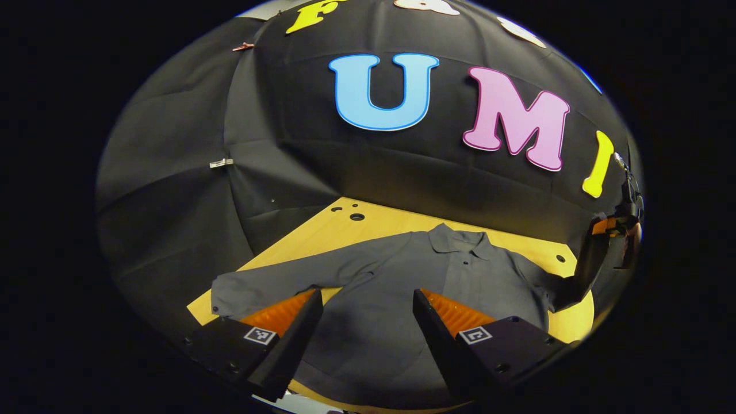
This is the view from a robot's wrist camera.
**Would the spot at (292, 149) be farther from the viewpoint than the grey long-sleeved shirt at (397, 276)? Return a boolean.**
true

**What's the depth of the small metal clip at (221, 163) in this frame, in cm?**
Its depth is about 51.4 cm.

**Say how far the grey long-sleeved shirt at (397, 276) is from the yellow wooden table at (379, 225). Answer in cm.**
Just about 23.2 cm.

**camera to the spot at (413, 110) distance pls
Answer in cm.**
I'd estimate 42.8 cm.

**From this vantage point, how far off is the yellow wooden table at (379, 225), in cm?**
Looks like 58.1 cm.

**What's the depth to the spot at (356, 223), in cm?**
I'd estimate 58.1 cm.

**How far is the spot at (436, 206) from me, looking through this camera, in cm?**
61.8 cm or so.

